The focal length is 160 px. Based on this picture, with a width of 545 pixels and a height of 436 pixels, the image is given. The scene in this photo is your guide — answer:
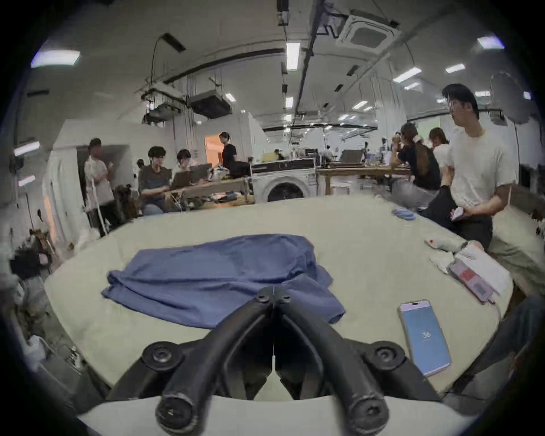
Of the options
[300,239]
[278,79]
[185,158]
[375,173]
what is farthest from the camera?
[278,79]

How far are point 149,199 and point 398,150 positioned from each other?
269.9 centimetres

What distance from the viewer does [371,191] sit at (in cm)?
352.7

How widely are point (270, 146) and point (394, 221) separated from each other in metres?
7.891

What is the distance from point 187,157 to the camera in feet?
6.697

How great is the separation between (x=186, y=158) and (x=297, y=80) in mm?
7286

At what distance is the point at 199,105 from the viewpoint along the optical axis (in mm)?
4156

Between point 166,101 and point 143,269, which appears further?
point 166,101

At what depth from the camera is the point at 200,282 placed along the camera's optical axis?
341mm

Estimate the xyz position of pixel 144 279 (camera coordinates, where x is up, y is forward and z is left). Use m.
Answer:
(-0.175, 0.345, 0.365)

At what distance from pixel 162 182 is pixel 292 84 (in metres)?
7.727

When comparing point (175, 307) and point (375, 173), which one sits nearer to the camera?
point (175, 307)

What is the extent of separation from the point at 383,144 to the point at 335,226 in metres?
5.138

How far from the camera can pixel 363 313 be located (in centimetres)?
22.2

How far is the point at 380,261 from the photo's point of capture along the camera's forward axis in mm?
345

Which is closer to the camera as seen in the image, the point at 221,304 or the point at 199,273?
the point at 221,304

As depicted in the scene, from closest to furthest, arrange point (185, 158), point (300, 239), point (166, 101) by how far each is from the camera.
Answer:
point (300, 239) → point (185, 158) → point (166, 101)

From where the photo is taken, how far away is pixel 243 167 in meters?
1.482

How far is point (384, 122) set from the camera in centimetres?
435.8

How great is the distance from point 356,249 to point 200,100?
18.956 feet

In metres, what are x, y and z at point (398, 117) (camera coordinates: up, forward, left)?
(3.766, 4.016, -4.693)

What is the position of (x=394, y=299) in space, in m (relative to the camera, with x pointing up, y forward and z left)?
(-0.156, 0.227, -0.235)

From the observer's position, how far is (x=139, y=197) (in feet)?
5.041
